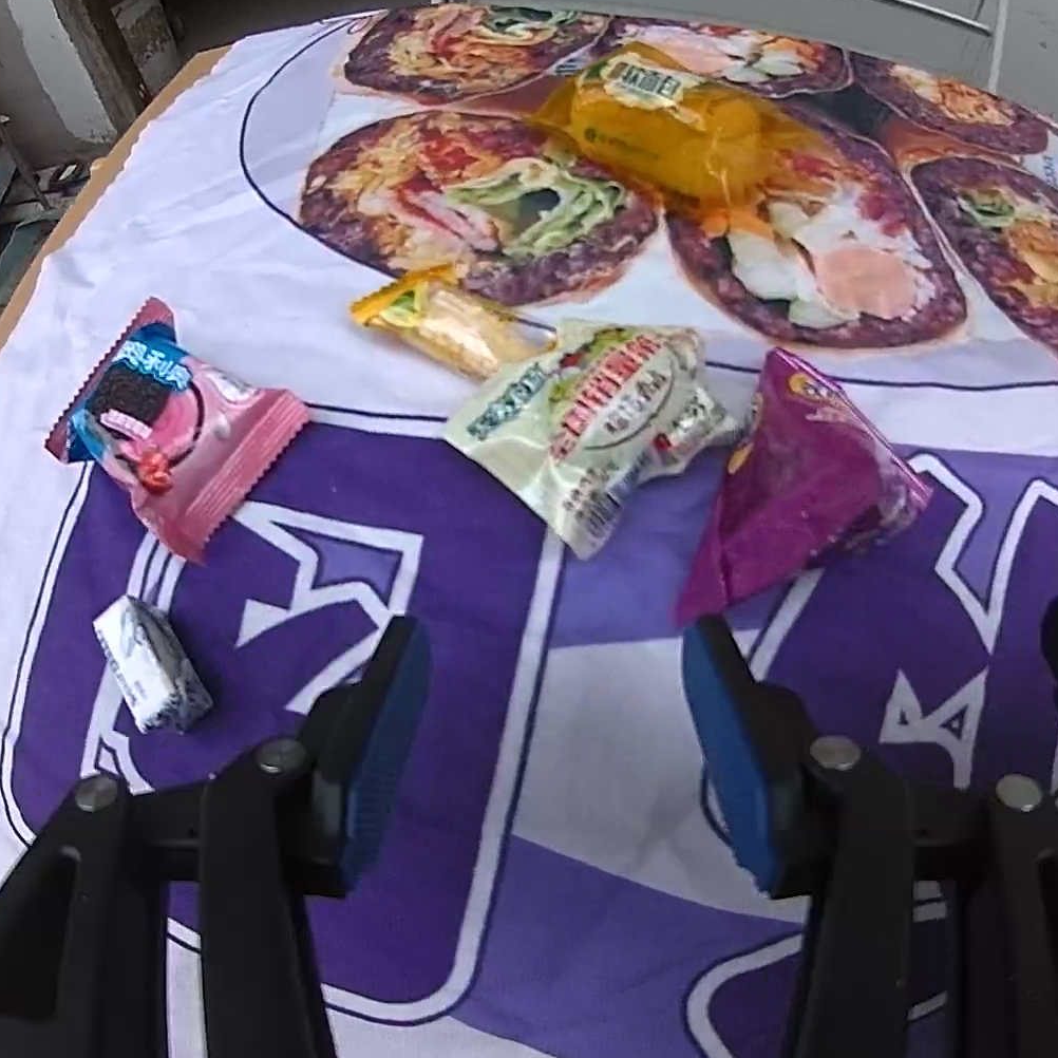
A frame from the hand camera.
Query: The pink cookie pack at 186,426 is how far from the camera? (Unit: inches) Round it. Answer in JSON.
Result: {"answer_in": 7}
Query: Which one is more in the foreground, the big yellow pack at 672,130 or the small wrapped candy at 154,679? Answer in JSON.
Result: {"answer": "small wrapped candy"}
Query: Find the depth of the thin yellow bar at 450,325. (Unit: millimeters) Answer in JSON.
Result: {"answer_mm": 184}
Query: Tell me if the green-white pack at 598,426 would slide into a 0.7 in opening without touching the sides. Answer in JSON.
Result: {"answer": false}
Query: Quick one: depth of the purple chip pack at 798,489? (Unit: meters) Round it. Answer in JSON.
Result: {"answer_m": 0.13}
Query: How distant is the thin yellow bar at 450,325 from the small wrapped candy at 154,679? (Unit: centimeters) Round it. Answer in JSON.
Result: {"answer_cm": 13}
